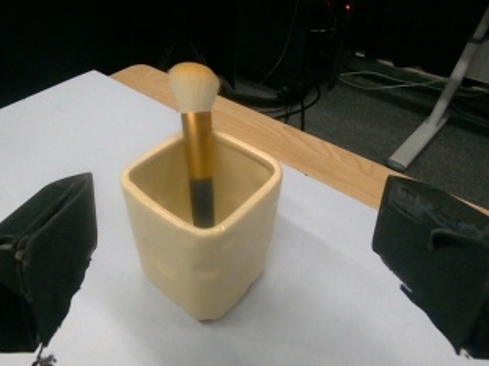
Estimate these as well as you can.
Q: 2 inches of clearance, enough for the gold ferrule at <197, 126>? (yes/no)
A: yes
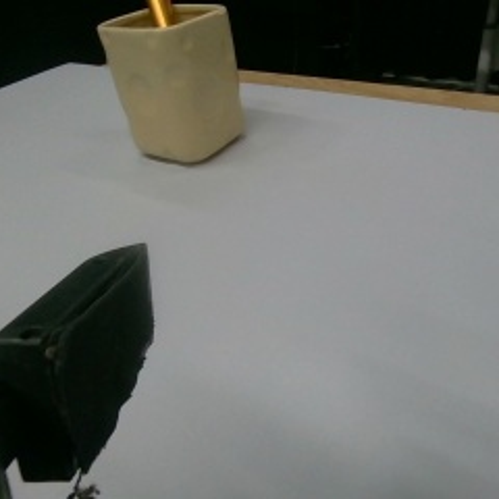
Q: 9 inches of clearance, enough for the cream square cup? (yes/no)
A: yes
